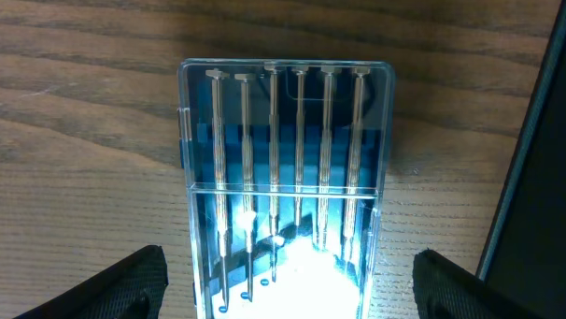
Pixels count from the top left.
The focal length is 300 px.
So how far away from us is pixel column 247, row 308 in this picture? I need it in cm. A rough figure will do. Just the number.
14
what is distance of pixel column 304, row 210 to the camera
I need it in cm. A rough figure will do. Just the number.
12
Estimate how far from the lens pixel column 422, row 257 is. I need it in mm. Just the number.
88
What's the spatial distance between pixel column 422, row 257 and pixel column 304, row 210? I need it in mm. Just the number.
45
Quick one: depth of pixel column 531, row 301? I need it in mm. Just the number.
125
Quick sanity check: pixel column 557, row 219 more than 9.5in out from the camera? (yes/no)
no
